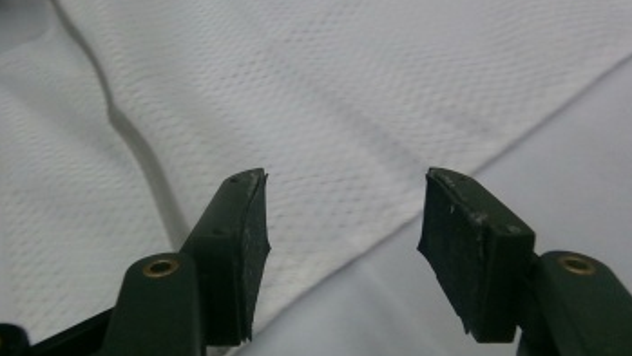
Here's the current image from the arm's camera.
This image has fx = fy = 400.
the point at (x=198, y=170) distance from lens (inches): 8
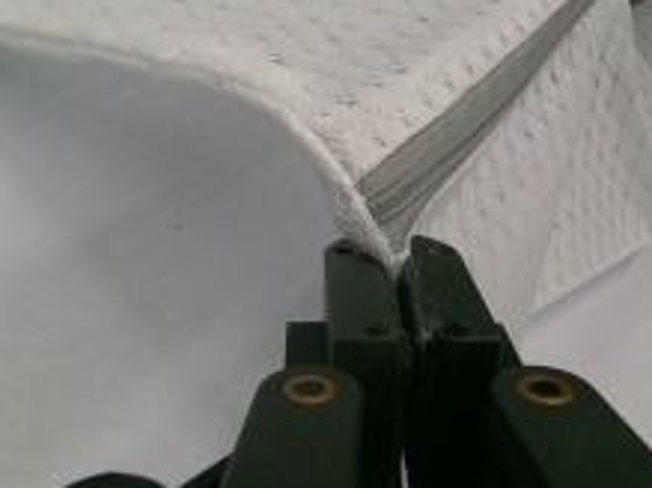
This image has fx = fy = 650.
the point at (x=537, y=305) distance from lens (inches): 7
